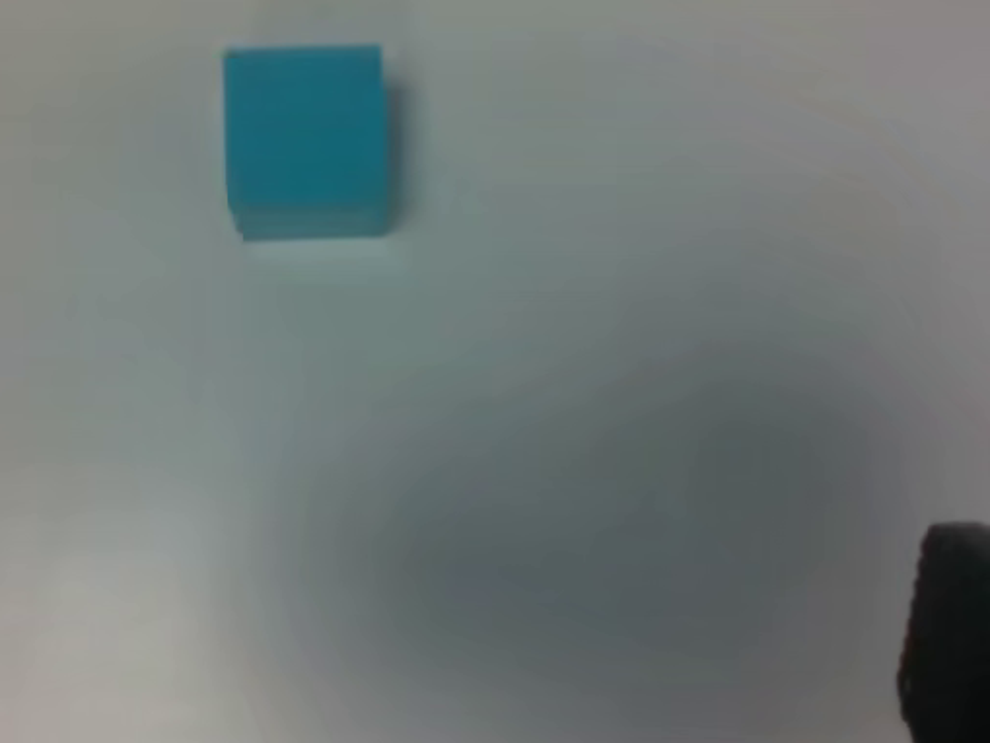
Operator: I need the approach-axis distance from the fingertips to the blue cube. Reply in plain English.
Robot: The blue cube: 198 millimeters.
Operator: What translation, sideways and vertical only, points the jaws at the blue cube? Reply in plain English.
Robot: 14 millimeters to the left and 5 millimeters up, then it's aligned.
